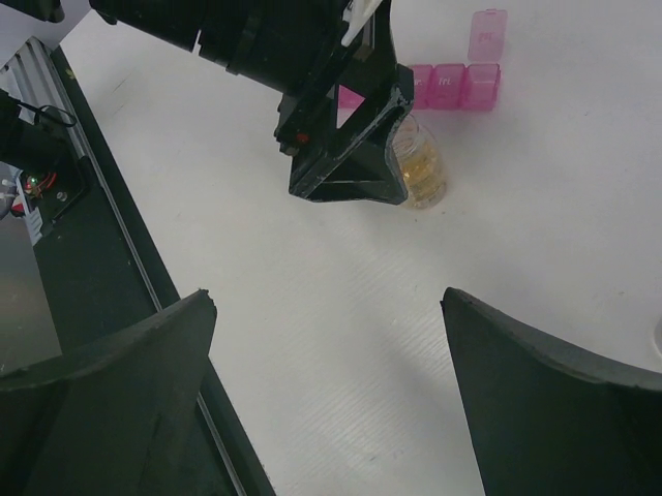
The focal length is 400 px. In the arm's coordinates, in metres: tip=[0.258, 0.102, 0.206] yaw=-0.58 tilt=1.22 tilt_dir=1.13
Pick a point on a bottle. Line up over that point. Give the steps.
Bottle: pixel (415, 147)
Spot straight below the gripper: (421, 343)
Offset right in the picture ≈ 0.020 m
Offset up in the picture ≈ 0.126 m
Picture right, in the arm's axes = (cos(yaw), sin(yaw)) = (cos(-0.58), sin(-0.58)) = (0.836, -0.548)
Picture up, in the arm's axes = (-sin(yaw), cos(yaw)) = (0.548, 0.836)
Move = offset right · picture right + offset up · picture up = 0.020 · (0.836, -0.548) + 0.126 · (0.548, 0.836) = (0.086, 0.094) m
Goal = tip + move = (0.258, 0.102) + (0.086, 0.094) = (0.344, 0.196) m
Length of the move = √(0.086² + 0.094²) = 0.127 m
Lined up already (within 0.02 m)? 0.127 ≥ 0.02, so no
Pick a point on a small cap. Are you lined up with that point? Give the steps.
Small cap: pixel (488, 23)
Spot straight below the gripper: (421, 343)
Offset right in the picture ≈ 0.083 m
Offset up in the picture ≈ 0.256 m
Picture right, in the arm's axes = (cos(yaw), sin(yaw)) = (cos(-0.58), sin(-0.58)) = (0.836, -0.548)
Picture up, in the arm's axes = (-sin(yaw), cos(yaw)) = (0.548, 0.836)
Move = offset right · picture right + offset up · picture up = 0.083 · (0.836, -0.548) + 0.256 · (0.548, 0.836) = (0.210, 0.169) m
Goal = tip + move = (0.258, 0.102) + (0.210, 0.169) = (0.468, 0.271) m
Length of the move = √(0.210² + 0.169²) = 0.270 m
Lined up (within 0.02 m)? 0.270 ≥ 0.02, so no
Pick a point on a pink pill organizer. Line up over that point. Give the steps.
Pink pill organizer: pixel (447, 87)
Spot straight below the gripper: (421, 343)
Offset right in the picture ≈ 0.043 m
Offset up in the picture ≈ 0.216 m
Picture right, in the arm's axes = (cos(yaw), sin(yaw)) = (cos(-0.58), sin(-0.58)) = (0.836, -0.548)
Picture up, in the arm's axes = (-sin(yaw), cos(yaw)) = (0.548, 0.836)
Move = offset right · picture right + offset up · picture up = 0.043 · (0.836, -0.548) + 0.216 · (0.548, 0.836) = (0.154, 0.157) m
Goal = tip + move = (0.258, 0.102) + (0.154, 0.157) = (0.412, 0.259) m
Length of the move = √(0.154² + 0.157²) = 0.220 m
Lined up already (within 0.02 m)? 0.220 ≥ 0.02, so no
